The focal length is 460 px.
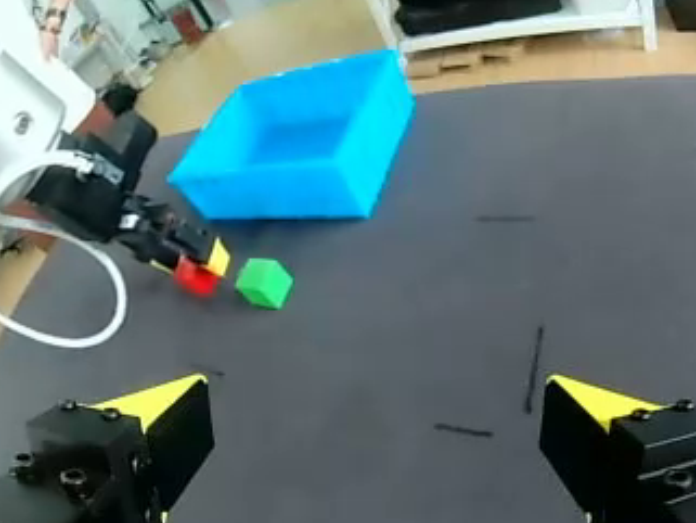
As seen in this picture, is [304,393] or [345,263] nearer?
[304,393]

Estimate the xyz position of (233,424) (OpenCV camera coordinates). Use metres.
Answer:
(-0.091, 0.127, 0.336)

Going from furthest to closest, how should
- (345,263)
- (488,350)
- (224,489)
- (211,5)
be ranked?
(211,5) > (345,263) > (224,489) > (488,350)

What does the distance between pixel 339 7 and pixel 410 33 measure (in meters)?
1.289

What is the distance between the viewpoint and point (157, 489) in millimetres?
82

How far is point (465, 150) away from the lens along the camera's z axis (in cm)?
40.2

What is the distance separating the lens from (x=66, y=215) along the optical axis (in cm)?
30.4

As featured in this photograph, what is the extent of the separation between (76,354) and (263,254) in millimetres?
281

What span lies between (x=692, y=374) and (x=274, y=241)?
370mm

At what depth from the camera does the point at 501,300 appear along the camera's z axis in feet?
0.977

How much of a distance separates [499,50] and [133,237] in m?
1.761

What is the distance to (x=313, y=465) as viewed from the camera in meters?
0.287

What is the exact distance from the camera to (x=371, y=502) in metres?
0.255

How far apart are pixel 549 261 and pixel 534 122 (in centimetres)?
15.7

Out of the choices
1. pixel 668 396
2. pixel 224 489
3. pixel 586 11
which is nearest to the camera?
pixel 668 396

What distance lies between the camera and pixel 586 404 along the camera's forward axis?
0.087m

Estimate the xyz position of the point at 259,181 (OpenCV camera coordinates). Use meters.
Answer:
(-0.081, -0.072, 0.407)

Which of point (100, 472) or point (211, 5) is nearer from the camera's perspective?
point (100, 472)

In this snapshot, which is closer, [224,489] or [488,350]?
[488,350]

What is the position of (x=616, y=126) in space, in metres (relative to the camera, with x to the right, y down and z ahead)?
(0.230, -0.114, 0.334)

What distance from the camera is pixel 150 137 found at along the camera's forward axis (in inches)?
14.16

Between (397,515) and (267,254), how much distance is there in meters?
0.273

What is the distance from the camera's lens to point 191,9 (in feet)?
12.370
